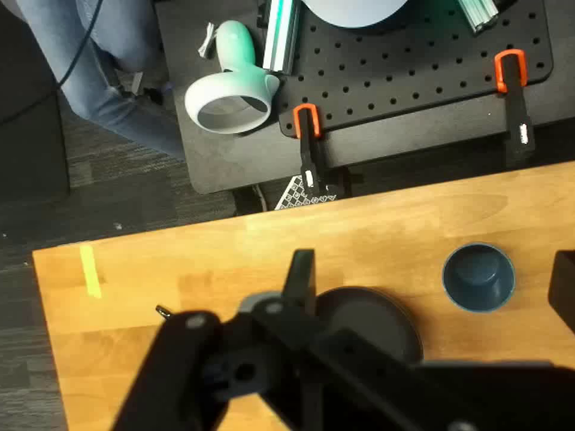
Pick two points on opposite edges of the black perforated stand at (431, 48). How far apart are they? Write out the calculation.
Actual size ≈ 28.0 cm
Endpoints: (293, 73), (547, 28)
Size in the image = sqrt((547 - 293)^2 + (73 - 28)^2) = 258 px
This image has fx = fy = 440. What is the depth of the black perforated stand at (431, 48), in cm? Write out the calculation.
Depth = focal length * actual size / size in the image = 440 * 28.0 / 258 = 47.8 cm
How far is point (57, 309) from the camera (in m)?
0.75
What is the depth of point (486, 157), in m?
1.21
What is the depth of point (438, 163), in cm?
124.5
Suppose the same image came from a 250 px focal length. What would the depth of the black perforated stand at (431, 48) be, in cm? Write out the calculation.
Depth = focal length * actual size / size in the image = 250 * 28.0 / 258 = 27.1 cm
